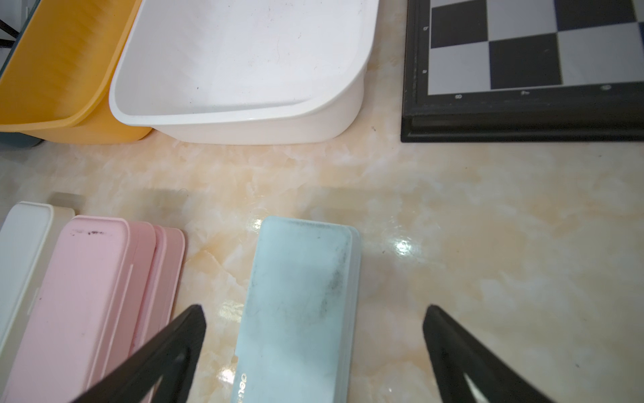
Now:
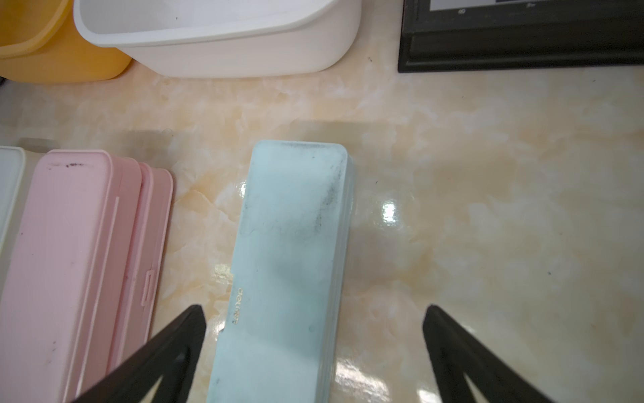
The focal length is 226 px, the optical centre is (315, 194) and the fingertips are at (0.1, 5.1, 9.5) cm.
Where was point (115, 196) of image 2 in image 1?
[129, 264]
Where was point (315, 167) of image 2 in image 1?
[320, 248]
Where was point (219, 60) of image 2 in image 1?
[233, 134]
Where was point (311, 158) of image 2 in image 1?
[316, 238]
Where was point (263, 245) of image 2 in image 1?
[268, 327]
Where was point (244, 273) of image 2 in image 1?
[249, 355]
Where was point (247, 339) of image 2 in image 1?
out of view
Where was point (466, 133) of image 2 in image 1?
[472, 205]
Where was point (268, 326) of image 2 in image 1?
out of view
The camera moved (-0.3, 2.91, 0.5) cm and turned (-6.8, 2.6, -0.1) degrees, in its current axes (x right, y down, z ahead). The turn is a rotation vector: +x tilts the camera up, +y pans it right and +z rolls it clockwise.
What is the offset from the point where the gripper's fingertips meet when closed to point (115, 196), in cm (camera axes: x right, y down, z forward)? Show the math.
In image 1: (129, 264)
Lens distortion: small, but non-square pixels can throw off triangulation
Depth by eye ≈ 17.4 cm
Right of the camera = (x - centre x) × depth / focal length = (115 - 315) × 17.4 / 226 = -15.4 cm
Down from the camera = (y - centre y) × depth / focal length = (196 - 194) × 17.4 / 226 = 0.2 cm
From the fingertips = (right, down, depth) - fingertips = (-15.4, 0.2, 17.4) - (0.1, 5.1, 9.5) = (-15.5, -4.9, 7.9) cm
Would closing now pinch that exact spot? no
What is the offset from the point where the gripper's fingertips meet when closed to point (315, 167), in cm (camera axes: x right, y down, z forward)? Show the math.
In image 1: (320, 248)
Lens distortion: small, but non-square pixels can throw off triangulation
Depth by eye ≈ 13.5 cm
Right of the camera = (x - centre x) × depth / focal length = (315 - 315) × 13.5 / 226 = 0.0 cm
Down from the camera = (y - centre y) × depth / focal length = (167 - 194) × 13.5 / 226 = -1.6 cm
From the fingertips = (right, down, depth) - fingertips = (0.0, -1.6, 13.5) - (0.1, 5.1, 9.5) = (-0.1, -6.7, 4.0) cm
Would closing now pinch that exact spot? no
